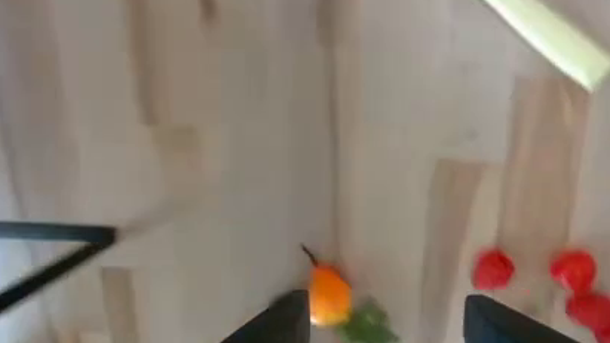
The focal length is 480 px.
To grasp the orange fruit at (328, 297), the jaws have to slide left.
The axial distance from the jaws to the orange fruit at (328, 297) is 17 centimeters.
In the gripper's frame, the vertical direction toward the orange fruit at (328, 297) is down.
